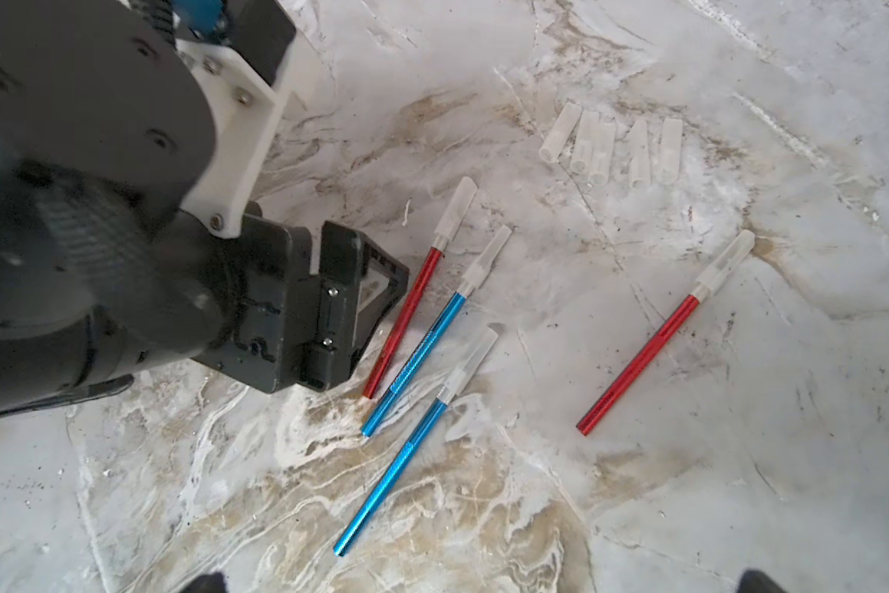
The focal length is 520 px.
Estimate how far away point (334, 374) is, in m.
0.228
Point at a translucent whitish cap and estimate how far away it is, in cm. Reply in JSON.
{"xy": [469, 364], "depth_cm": 30.1}
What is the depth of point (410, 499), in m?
0.286
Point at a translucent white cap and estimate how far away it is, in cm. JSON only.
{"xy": [709, 281], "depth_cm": 28.9}
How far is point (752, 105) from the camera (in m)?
0.323
